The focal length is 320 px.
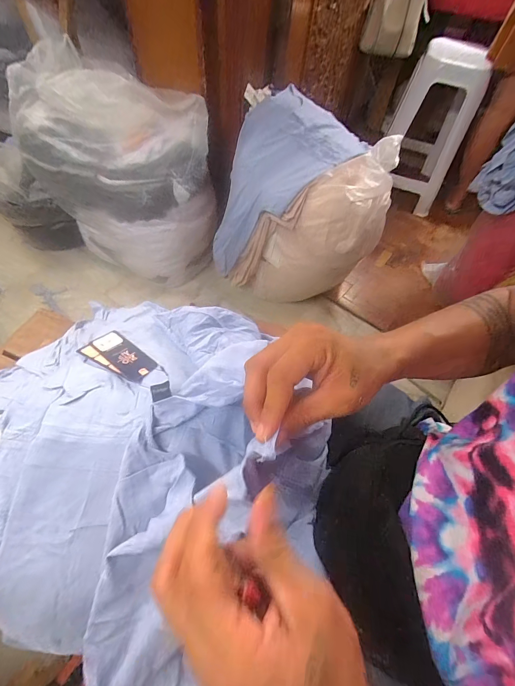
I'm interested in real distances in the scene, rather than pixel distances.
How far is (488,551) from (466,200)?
6.301 ft

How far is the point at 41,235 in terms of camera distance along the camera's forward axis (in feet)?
4.181

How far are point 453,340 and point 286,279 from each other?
0.839 metres

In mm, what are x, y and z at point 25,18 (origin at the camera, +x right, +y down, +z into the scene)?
(-800, -1117, 1085)

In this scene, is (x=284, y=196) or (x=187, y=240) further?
(x=187, y=240)

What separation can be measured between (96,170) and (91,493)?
3.133ft

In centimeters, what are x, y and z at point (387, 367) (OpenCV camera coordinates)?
(11.3, 2.1, 27.2)

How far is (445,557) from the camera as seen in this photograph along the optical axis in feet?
0.946

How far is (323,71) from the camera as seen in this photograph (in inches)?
53.29

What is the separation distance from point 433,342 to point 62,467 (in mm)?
431

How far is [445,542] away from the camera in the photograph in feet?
0.955

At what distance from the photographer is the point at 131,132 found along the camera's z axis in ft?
2.943

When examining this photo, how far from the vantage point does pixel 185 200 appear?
1041 mm

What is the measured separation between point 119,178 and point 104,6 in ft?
2.026

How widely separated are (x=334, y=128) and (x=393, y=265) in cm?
67.2

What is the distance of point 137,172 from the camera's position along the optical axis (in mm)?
958

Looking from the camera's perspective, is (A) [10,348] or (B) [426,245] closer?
(A) [10,348]

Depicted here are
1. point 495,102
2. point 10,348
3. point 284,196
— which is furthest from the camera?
point 495,102

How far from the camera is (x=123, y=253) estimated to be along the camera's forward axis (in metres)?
1.172

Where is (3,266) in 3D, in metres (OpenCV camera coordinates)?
(-1.028, -0.309, 1.273)

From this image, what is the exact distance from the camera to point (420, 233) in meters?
1.599

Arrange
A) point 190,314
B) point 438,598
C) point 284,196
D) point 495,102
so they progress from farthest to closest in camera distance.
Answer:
point 495,102 → point 284,196 → point 190,314 → point 438,598

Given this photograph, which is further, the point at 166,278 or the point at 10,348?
the point at 166,278
